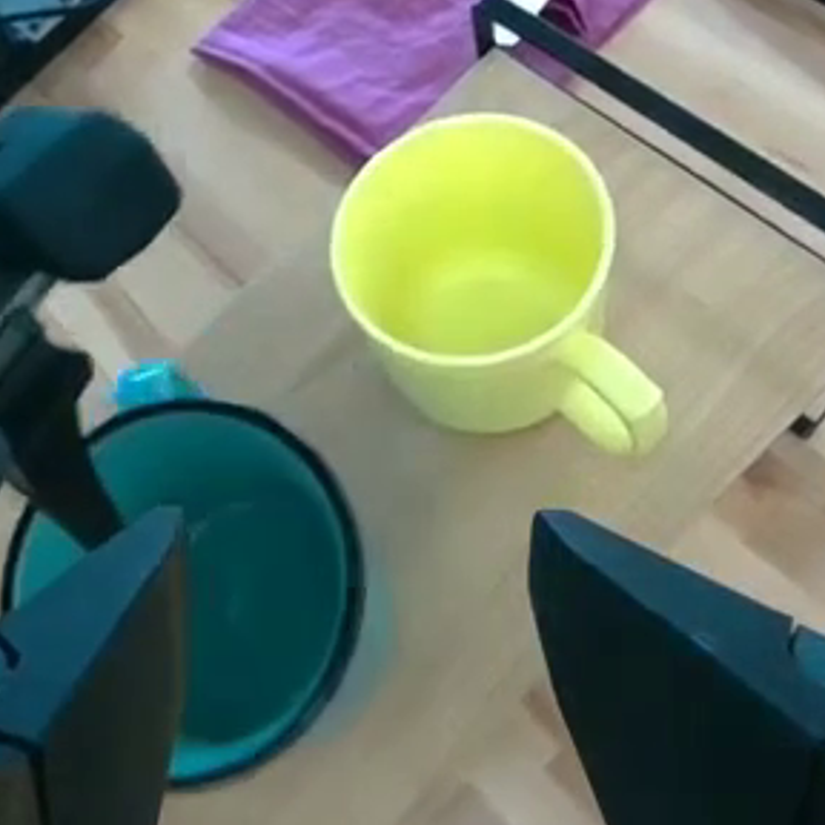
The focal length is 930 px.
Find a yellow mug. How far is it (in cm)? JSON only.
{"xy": [476, 207], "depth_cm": 31.9}
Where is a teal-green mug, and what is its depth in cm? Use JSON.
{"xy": [196, 454], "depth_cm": 28.9}
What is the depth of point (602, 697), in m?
0.090
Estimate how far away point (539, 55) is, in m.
0.381
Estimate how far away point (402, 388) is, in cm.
33.7
